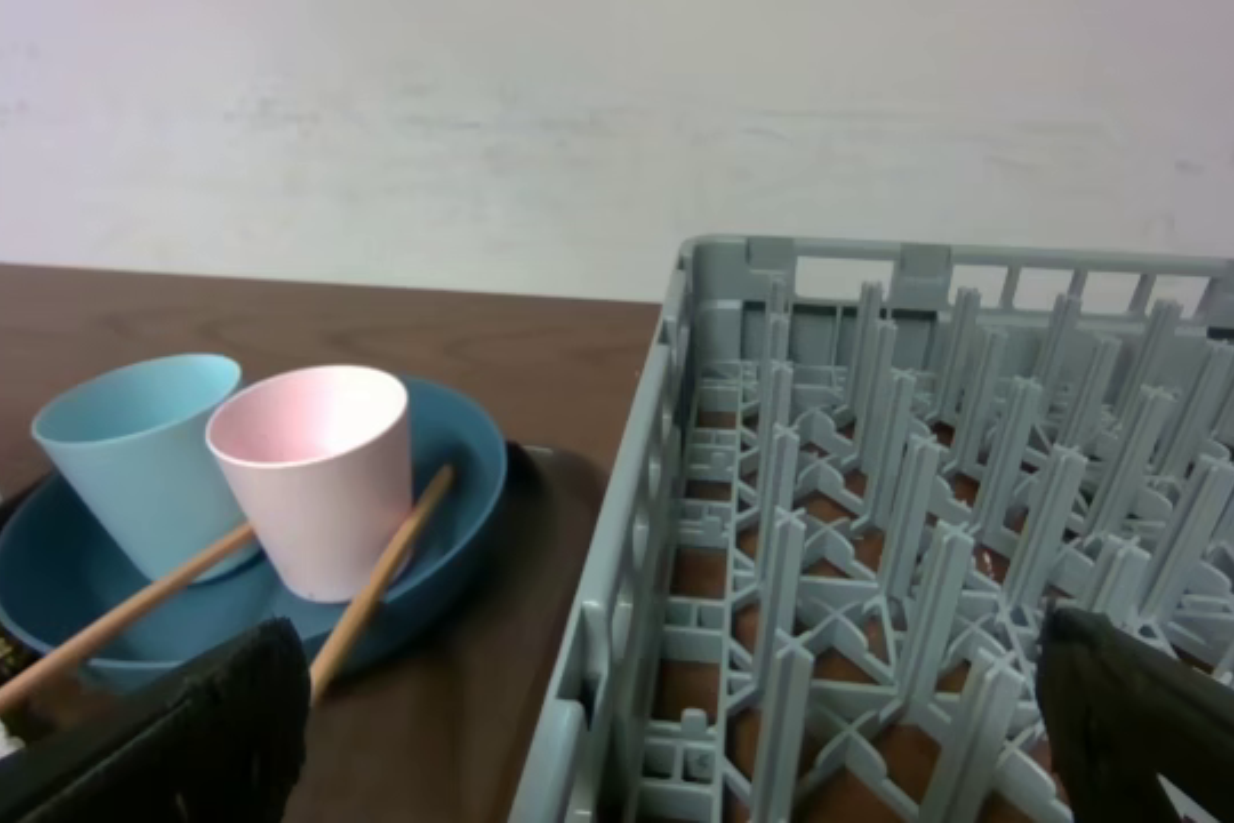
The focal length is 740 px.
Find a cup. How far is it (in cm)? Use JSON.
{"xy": [309, 433], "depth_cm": 32.3}
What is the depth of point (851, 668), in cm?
28.9
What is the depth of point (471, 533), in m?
0.295
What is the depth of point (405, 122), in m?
0.581
